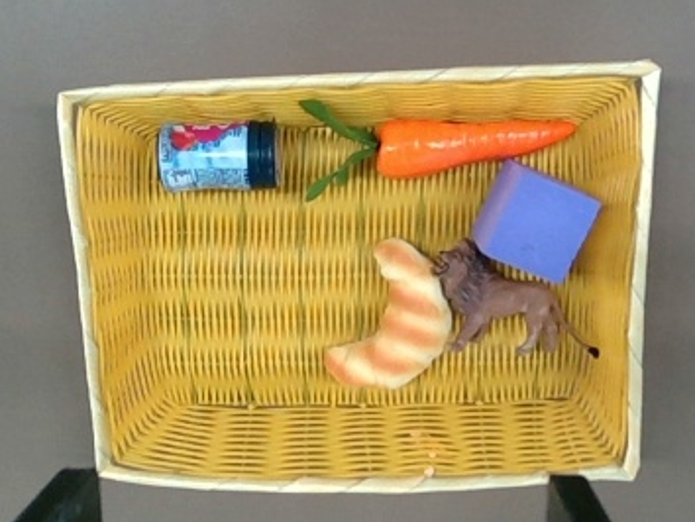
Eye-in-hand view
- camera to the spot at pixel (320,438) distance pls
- 58.4 cm
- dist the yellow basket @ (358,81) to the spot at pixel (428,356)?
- 20.6 cm
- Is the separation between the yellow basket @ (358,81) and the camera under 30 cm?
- nope
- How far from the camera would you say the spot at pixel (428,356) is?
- 55.7 cm
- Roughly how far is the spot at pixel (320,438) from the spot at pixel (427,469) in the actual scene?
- 8.4 cm
